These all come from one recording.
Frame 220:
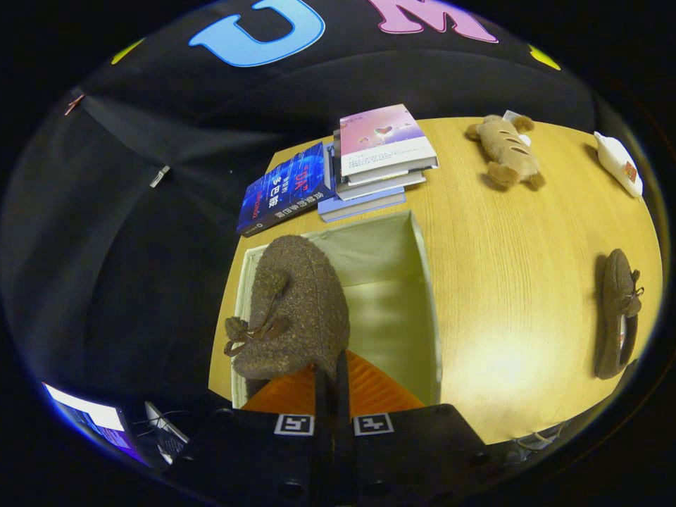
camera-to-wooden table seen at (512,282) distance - 11 in
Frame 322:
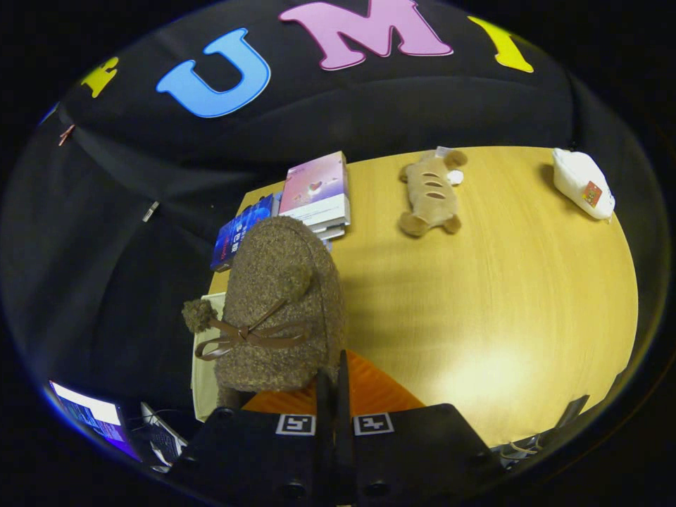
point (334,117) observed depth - 22 in
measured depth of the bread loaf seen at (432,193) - 16 in
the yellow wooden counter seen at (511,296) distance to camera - 12 in
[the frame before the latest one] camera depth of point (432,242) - 14 in
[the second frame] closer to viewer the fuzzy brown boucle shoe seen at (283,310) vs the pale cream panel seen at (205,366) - The fuzzy brown boucle shoe
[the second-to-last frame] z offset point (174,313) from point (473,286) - 15 in
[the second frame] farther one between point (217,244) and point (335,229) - Point (217,244)
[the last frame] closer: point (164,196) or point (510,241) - Point (510,241)
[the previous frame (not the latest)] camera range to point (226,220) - 36 in
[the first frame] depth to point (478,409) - 8 in
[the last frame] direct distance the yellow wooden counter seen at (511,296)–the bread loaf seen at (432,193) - 10 in
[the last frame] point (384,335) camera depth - 15 in
